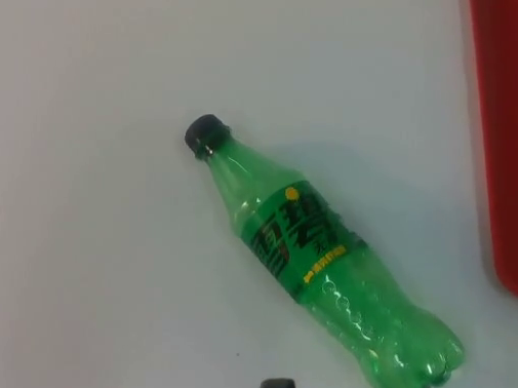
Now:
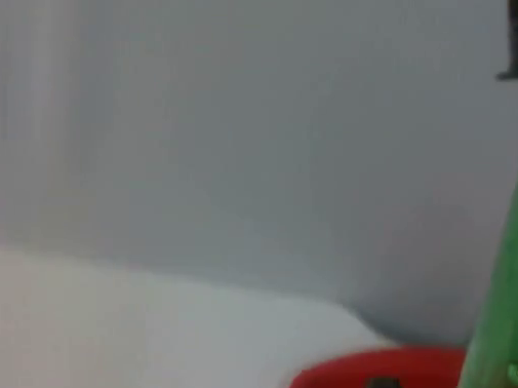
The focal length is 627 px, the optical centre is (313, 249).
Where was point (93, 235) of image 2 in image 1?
out of view
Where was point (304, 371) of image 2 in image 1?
out of view
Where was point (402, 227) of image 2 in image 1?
out of view
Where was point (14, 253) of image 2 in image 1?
out of view
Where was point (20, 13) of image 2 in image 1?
out of view
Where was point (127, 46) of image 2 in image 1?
out of view
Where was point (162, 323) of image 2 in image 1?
out of view
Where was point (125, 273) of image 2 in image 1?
out of view
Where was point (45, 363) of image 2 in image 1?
out of view
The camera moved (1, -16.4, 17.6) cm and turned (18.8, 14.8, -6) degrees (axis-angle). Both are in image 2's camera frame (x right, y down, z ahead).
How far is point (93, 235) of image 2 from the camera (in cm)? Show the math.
Match in image 1: out of view, so can't triangulate
Depth by eye ~ 43.4 cm
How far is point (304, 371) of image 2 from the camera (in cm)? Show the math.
Match in image 1: out of view, so can't triangulate
Depth by eye ~ 44.4 cm
